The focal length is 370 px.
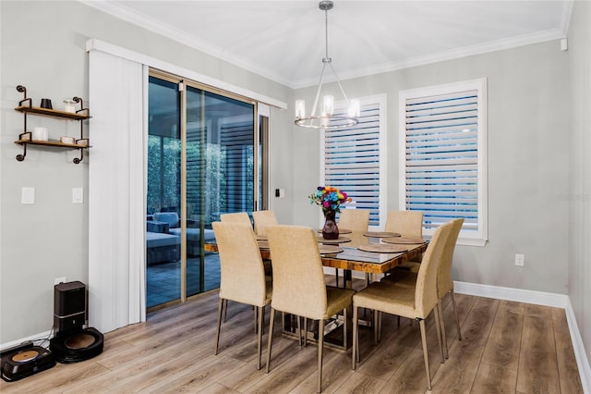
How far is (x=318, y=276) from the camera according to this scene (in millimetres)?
2236

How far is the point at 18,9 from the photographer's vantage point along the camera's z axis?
104 inches

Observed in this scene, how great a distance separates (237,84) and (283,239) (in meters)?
2.85

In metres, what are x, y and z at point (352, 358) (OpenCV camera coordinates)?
(0.38, 1.08, 2.47)

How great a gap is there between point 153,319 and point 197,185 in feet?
4.70

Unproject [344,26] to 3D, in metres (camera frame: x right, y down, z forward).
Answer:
(0.49, -1.69, 3.64)

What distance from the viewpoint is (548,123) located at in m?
3.75

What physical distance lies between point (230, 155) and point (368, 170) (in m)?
1.82

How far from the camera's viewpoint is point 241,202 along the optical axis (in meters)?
4.68

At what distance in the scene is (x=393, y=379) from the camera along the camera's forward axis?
7.59ft

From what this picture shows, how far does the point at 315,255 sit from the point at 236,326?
4.66 ft

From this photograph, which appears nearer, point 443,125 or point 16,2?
point 16,2

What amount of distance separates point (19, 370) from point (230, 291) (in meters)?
1.37

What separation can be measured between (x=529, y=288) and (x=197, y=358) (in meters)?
3.41

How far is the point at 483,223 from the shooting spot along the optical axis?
4.08 metres

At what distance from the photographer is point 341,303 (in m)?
2.42

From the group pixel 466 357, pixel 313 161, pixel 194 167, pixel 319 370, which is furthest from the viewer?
pixel 313 161

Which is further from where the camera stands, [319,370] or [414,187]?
[414,187]

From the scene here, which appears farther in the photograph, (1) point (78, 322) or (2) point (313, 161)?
(2) point (313, 161)

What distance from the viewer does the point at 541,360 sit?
2.56 meters

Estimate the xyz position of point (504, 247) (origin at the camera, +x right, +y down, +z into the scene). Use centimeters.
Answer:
(228, 55, 400)

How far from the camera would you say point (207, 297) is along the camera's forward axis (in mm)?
4109

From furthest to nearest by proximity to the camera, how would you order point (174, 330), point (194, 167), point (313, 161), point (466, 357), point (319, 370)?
point (313, 161)
point (194, 167)
point (174, 330)
point (466, 357)
point (319, 370)
